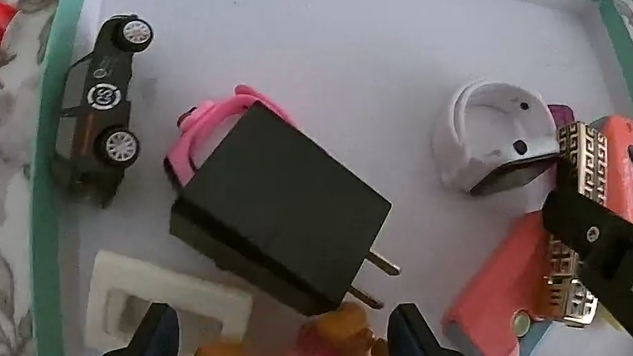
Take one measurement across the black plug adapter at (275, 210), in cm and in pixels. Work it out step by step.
True size ≈ 5.0 cm
Edges: (205, 160), (358, 268)
Apparent size = √((358 − 205)² + (268 − 160)²) = 187 px
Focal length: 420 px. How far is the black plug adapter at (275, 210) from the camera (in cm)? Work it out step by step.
Distance = focal length × true size / apparent size = 420 × 5.0 / 187 = 11.2 cm
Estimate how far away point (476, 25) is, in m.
0.188
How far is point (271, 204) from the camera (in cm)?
11.1
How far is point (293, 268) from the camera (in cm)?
10.8
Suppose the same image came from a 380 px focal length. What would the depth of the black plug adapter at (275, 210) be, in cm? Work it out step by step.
Distance = focal length × true size / apparent size = 380 × 5.0 / 187 = 10.2 cm
